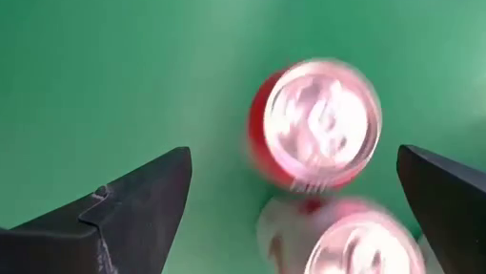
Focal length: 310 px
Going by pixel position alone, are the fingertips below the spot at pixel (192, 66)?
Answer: yes
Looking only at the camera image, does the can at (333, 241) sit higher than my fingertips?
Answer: no
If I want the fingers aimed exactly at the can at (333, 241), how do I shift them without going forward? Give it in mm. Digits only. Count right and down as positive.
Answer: 16, 43
